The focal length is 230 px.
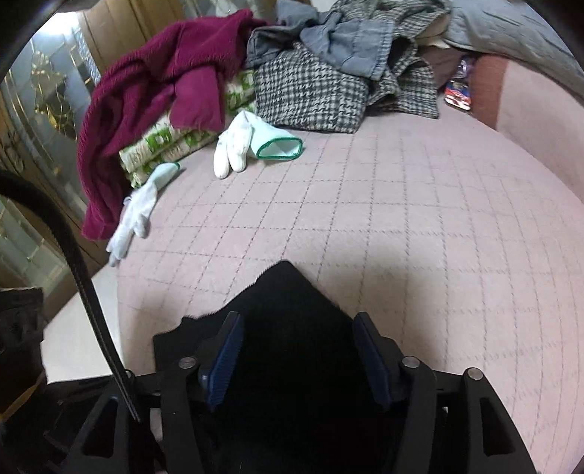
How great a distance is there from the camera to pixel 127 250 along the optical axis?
0.254 metres

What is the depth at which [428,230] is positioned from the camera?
0.560 ft

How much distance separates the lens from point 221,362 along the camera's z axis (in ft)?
0.243

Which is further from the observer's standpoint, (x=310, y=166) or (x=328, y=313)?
(x=310, y=166)

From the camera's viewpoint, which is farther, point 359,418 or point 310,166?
point 310,166

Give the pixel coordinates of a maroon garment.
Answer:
[152, 80]

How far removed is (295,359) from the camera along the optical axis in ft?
0.397

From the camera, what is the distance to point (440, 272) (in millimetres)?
146

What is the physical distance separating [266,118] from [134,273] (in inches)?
12.35

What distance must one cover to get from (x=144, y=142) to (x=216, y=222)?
0.762 feet

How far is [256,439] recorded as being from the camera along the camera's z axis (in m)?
0.090

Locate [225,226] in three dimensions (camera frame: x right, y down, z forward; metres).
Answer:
(-0.067, -0.011, 0.223)

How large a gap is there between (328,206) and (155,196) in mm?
254

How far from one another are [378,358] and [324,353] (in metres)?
0.054

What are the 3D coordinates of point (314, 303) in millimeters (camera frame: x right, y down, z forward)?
(15, 42, 142)

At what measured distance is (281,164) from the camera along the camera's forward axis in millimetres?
278

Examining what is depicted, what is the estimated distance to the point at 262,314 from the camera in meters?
0.141

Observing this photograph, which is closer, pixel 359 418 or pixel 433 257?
pixel 359 418
